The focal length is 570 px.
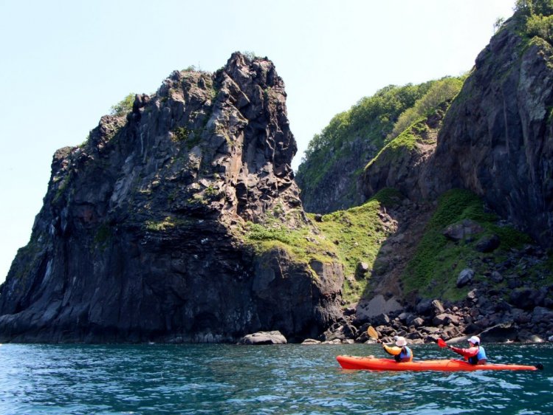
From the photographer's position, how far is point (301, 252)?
58.8 metres

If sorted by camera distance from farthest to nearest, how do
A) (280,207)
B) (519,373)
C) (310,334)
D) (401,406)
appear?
(280,207) > (310,334) > (519,373) > (401,406)

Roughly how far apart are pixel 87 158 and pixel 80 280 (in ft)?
52.5

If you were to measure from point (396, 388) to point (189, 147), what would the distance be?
46180 mm

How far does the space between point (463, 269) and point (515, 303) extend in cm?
870

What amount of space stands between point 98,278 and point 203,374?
131 feet

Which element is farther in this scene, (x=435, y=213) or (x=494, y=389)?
(x=435, y=213)

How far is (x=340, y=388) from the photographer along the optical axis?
23.8 metres

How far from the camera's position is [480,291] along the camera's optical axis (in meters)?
50.8

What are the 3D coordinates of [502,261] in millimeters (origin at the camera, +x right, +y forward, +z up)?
(21737, 54546, -5221)

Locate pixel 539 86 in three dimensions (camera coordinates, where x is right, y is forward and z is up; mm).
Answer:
(25318, 54611, 11701)

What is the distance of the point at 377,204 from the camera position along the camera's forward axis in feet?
253

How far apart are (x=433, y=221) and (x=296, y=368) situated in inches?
1660

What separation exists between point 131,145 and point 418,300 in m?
39.5

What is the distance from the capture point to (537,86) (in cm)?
5477

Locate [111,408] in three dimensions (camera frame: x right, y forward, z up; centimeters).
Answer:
(-593, 2032, -722)

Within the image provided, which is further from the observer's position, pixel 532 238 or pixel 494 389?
pixel 532 238

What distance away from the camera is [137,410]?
19.7 m

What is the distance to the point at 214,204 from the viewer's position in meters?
59.4

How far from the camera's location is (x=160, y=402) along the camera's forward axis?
2142 cm

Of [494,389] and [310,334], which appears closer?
[494,389]

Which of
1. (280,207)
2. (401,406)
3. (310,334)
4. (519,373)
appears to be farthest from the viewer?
(280,207)

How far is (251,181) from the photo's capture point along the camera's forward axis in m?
66.9
